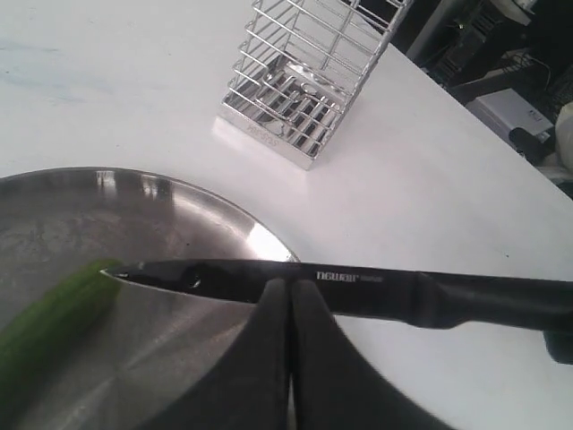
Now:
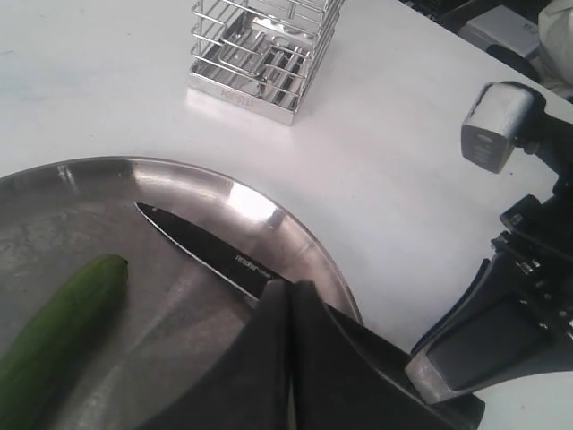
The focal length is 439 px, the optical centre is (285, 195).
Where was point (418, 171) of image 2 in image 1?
[422, 237]
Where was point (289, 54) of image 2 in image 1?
[315, 102]
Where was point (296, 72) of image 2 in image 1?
[320, 120]
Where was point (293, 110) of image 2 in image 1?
[312, 156]
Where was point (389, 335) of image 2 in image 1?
hidden
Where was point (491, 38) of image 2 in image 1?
[496, 116]
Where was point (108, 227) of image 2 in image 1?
[121, 239]
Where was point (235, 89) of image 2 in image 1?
[261, 125]
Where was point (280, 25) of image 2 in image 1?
[311, 73]
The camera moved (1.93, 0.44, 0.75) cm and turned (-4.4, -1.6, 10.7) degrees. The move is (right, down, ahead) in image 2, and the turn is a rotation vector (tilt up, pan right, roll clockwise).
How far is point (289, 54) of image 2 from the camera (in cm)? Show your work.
Match in image 1: (315, 102)
Lens distortion: small
Corrected for the turn = (315, 102) rotated by (4.4, 1.6, -10.7) degrees = (307, 61)
Disparity in x = 307 - 289 = 18 px
Pixels from centre = 307 - 285 = 22 px
Depth = (focal length * move right - pixels from centre * move ahead) / disparity = (439 * 1.93 - 22 * 0.75) / 18 = (847.27 - 16.5) / 18 = 830.77 / 18 = 46.2 cm
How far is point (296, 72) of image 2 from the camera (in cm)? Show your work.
Match in image 1: (320, 120)
Lens distortion: small
Corrected for the turn = (320, 120) rotated by (4.4, 1.6, -10.7) degrees = (315, 78)
Disparity in x = 315 - 296 = 19 px
Pixels from centre = 315 - 285 = 30 px
Depth = (focal length * move right - pixels from centre * move ahead) / disparity = (439 * 1.93 - 30 * 0.75) / 19 = (847.27 - 22.5) / 19 = 824.77 / 19 = 43.4 cm
